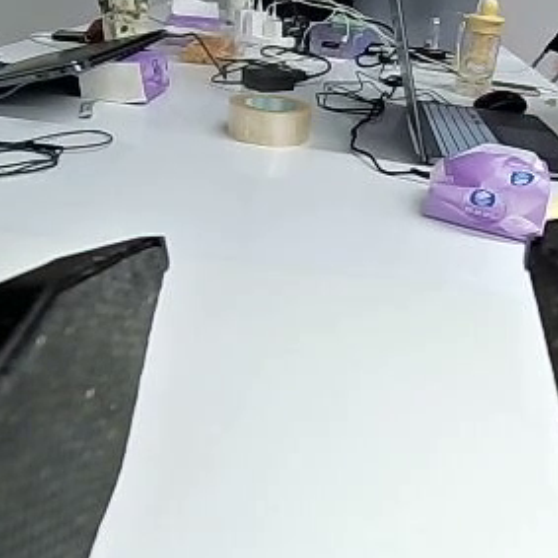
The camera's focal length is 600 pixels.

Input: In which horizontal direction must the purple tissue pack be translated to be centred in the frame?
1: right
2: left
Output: 2
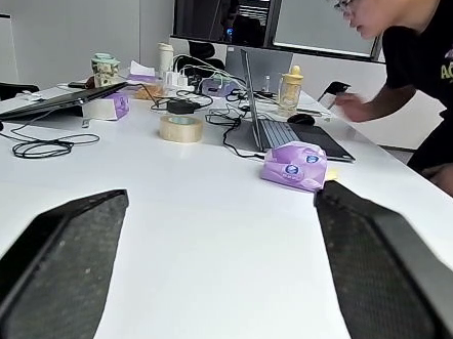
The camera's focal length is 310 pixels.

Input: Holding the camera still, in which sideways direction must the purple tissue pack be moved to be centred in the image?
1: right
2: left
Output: 2
